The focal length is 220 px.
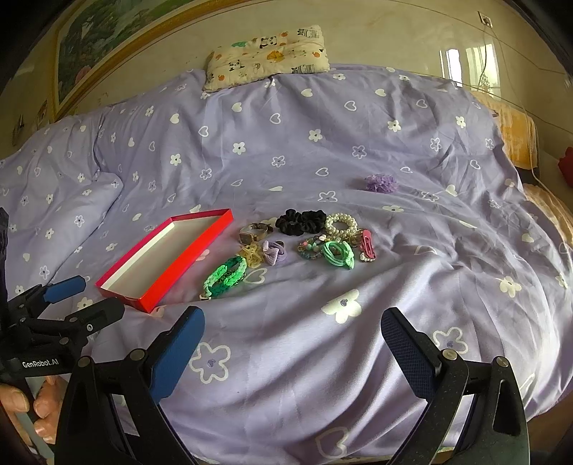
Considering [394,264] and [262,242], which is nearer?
[394,264]

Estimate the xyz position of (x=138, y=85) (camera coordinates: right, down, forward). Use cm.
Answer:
(-77.2, -80.9, 68.2)

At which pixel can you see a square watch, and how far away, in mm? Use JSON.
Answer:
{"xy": [252, 233], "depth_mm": 415}

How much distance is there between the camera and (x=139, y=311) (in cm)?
25.0

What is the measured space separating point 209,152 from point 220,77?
0.305 meters

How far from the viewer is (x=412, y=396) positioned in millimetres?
133

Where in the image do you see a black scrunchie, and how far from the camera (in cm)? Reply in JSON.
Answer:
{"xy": [301, 221], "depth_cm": 38.9}

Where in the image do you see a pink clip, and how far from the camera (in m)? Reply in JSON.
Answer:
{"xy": [366, 245], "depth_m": 0.306}

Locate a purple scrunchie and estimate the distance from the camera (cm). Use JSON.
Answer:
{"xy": [381, 183], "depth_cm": 44.6}

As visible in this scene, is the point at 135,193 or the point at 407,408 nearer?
the point at 407,408

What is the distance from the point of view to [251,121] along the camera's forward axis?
63.0 centimetres

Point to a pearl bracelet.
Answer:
(340, 223)

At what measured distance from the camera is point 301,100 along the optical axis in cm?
58.7

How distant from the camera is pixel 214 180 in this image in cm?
65.2

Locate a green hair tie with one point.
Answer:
(338, 254)

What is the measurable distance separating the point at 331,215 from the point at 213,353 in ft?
0.974

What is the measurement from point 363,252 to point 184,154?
0.673m

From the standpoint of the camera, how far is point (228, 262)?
0.315m

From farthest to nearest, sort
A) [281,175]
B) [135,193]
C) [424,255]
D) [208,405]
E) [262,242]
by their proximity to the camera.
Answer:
1. [135,193]
2. [281,175]
3. [262,242]
4. [424,255]
5. [208,405]

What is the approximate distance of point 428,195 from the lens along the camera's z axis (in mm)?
434

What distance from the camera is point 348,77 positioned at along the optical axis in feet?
1.854

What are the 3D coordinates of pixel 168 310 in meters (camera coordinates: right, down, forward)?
(-0.161, 0.086, 0.249)

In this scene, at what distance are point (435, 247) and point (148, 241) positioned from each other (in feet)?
1.964
